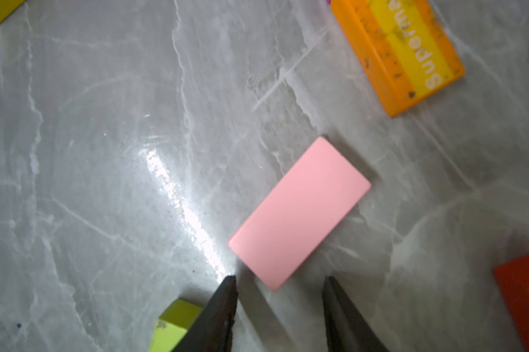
[request] right shift needed to reach the pale pink block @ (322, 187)?
[reply] Yes.
[request] Depth estimate for the pale pink block, please. Report lengths in cm. Round it. Answer in a sentence.
[reply] It's 8 cm away.
[request] What up/down adjustment of the end effector, in its own frame, centers it on the pale pink block (cm)? Round it. Answer in a sentence.
[reply] The pale pink block is 5 cm up.
